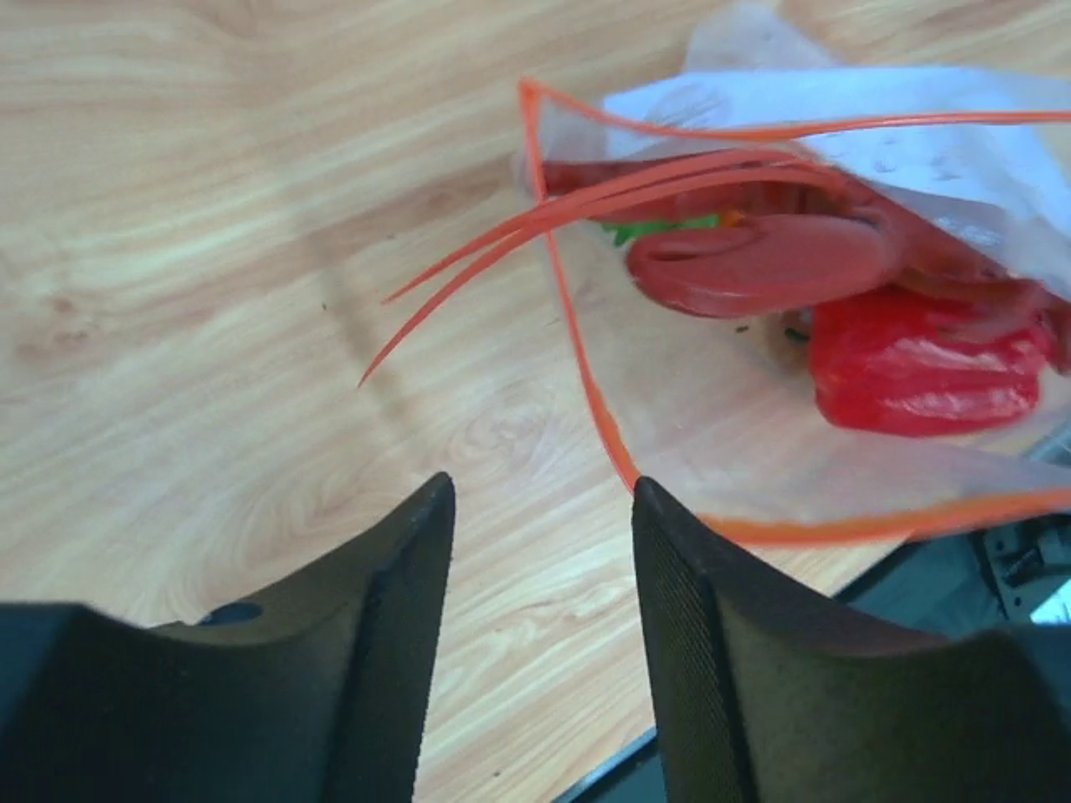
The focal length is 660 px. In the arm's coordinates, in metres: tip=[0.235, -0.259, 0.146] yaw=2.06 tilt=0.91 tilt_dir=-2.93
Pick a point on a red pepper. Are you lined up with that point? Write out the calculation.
Red pepper: pixel (891, 375)
Spot straight below the gripper: (438, 455)
Error right in the picture ≈ 0.182 m
Error up in the picture ≈ 0.035 m
Picture right, in the arm's axes = (cos(yaw), sin(yaw)) = (cos(2.06), sin(2.06)) = (-0.470, 0.883)
Picture up, in the arm's axes = (-sin(yaw), cos(yaw)) = (-0.883, -0.470)
Move = error right × picture right + error up × picture up = 0.182 × (-0.470, 0.883) + 0.035 × (-0.883, -0.470) = (-0.116, 0.144) m
Target = tip + move = (0.235, -0.259) + (-0.116, 0.144) = (0.119, -0.115) m
Length of the move = √((-0.116)² + 0.144²) = 0.185 m
Lined up (within 0.02 m)? 0.185 ≥ 0.02, so no
